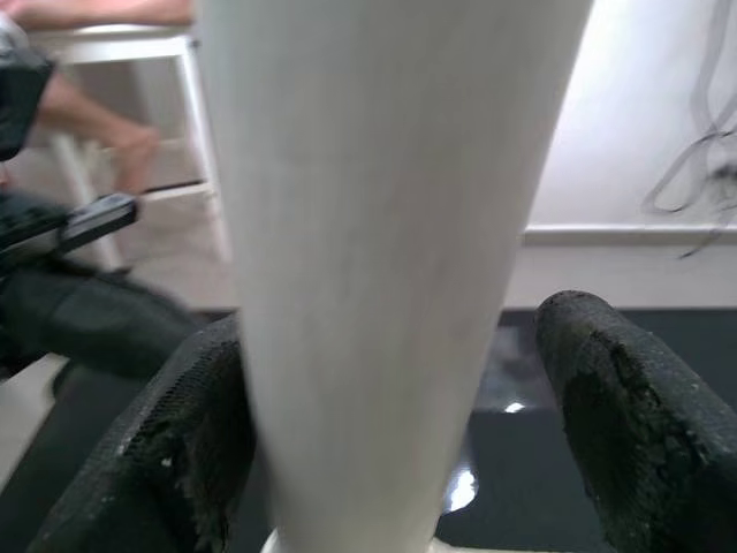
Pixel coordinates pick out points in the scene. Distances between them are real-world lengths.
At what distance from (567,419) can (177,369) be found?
0.062 metres

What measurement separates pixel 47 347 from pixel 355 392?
0.146 meters

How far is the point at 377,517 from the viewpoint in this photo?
74 mm

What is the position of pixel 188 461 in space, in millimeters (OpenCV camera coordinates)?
(-24, 24, 61)

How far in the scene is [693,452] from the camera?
0.055 metres

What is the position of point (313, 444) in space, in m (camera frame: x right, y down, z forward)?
(-0.008, 0.024, 0.066)

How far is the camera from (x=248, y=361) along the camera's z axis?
0.068 metres

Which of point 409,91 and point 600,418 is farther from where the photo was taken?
point 600,418

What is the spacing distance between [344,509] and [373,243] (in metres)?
0.046

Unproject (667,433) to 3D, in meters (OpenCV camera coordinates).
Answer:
(0.037, 0.020, 0.058)

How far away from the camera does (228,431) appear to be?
0.228 feet

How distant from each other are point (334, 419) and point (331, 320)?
0.016 meters

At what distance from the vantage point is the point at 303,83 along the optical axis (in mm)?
43

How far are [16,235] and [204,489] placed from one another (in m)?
0.137

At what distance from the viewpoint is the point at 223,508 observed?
0.067 meters

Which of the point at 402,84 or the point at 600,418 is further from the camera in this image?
the point at 600,418

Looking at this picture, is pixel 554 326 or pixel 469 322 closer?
pixel 469 322

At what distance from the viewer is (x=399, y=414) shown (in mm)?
62

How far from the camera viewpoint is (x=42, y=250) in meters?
0.161

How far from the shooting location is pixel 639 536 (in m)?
0.061

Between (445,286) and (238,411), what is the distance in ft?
0.130
